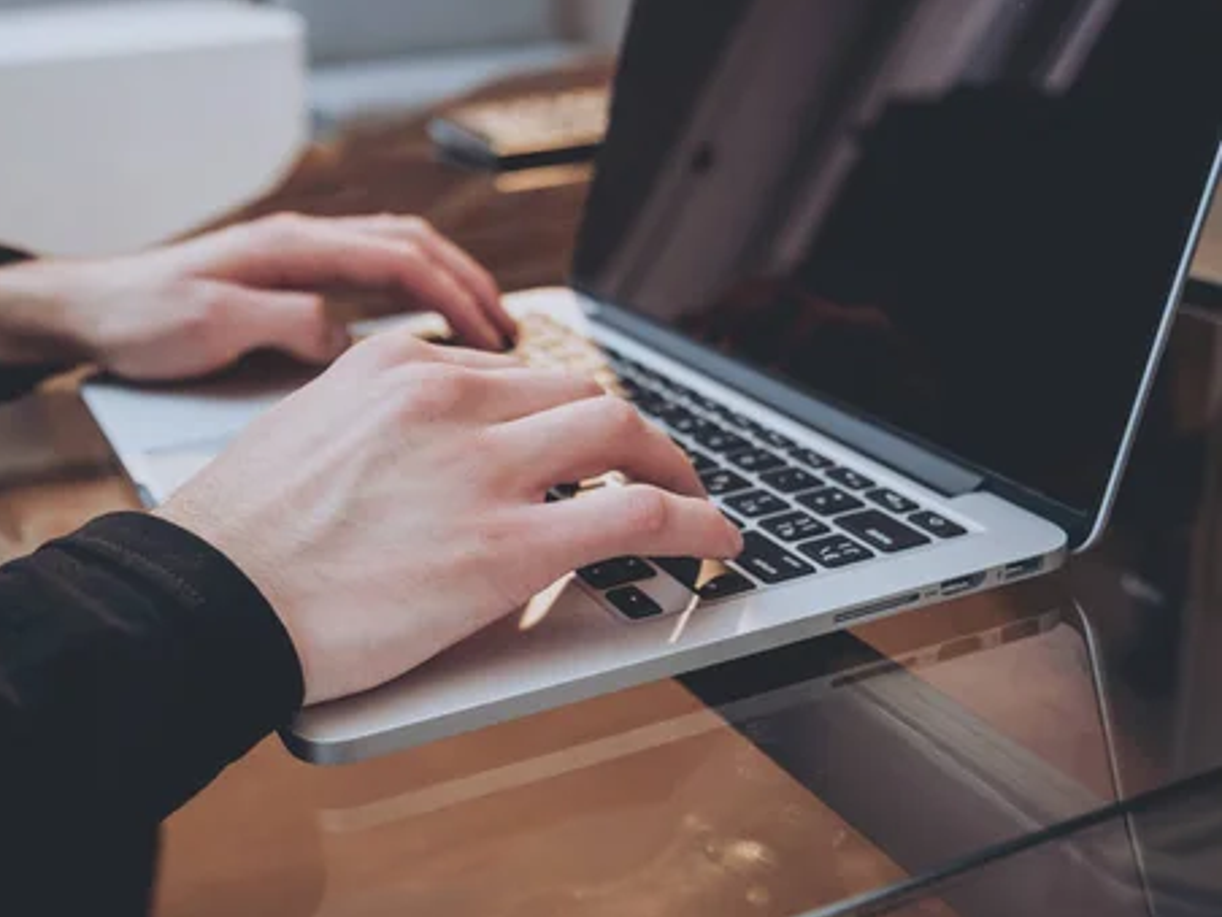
Determine the distance from the white chair @ column 66, row 117 to the laptop keyboard @ column 742, row 485.
(a) 194.1 cm
(b) 122.3 cm
Answer:
(b) 122.3 cm
Give the depth of the laptop keyboard relative to the camera.
(a) 35.1 cm
(b) 59.8 cm
Answer:
(b) 59.8 cm
depth from camera for the laptop hinge
(a) 634.4 cm
(b) 65.0 cm
(c) 296.9 cm
(d) 138.9 cm
Answer:
(b) 65.0 cm
